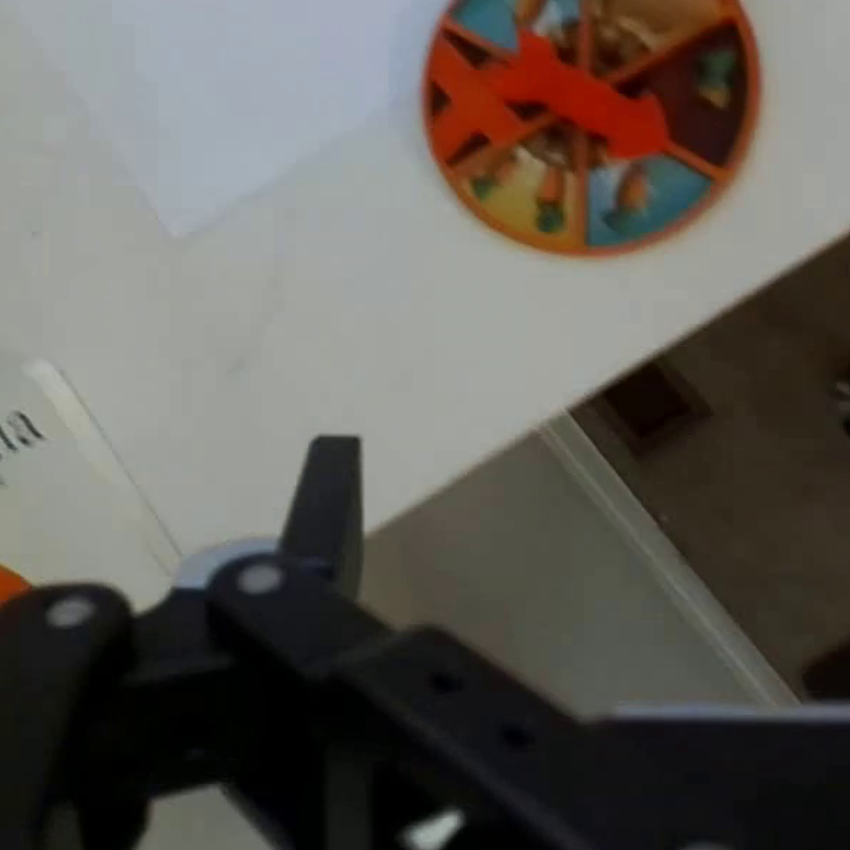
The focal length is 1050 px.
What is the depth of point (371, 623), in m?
0.107
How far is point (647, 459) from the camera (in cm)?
148.2
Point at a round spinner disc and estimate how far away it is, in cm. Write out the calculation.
Location: (652, 200)
Edge pixels: (433, 40), (746, 150)
Apparent size = sqrt((746 - 433)**2 + (150 - 40)**2) = 332 px
Physical size ~ 9.6 cm
Depth = focal length * physical size / apparent size = 1050 * 9.6 / 332 = 30.4 cm
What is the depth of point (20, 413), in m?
0.384
